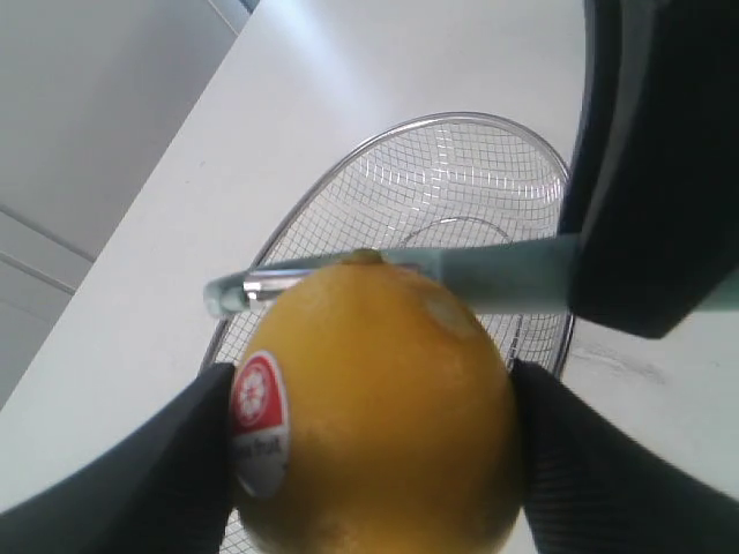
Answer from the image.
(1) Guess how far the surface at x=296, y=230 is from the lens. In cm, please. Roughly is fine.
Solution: Looks like 40 cm.
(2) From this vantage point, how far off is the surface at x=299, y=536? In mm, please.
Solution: Its depth is about 88 mm.
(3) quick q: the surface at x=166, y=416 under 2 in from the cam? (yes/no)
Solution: no
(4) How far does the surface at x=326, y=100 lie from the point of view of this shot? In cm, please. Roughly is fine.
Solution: Somewhere near 55 cm.
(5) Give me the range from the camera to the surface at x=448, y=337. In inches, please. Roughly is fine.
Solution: Roughly 4 in.
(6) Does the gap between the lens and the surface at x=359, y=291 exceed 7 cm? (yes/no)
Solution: yes
